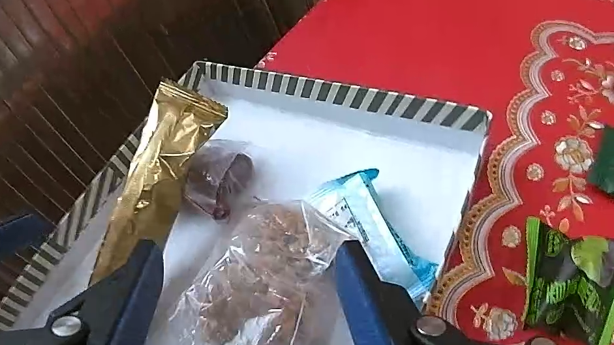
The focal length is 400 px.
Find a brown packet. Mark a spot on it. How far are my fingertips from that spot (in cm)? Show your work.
Where the fingertips would meet: at (251, 254), depth: about 12.9 cm
Brown packet: at (181, 119), depth: about 23.1 cm
Ahead = object depth - fingertip depth = 23.1 - 12.9 = 10.2 cm
Right of the fingertips: about -3.9 cm
Down from the fingertips: about -5.1 cm
Straight-line distance = sqrt(ahead^2 + right^2 + down^2) = sqrt(10.2^2 + (-3.9)^2 + (-5.1)^2) = 12.1 cm
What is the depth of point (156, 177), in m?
0.220
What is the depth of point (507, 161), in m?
0.201
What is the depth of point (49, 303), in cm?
25.3
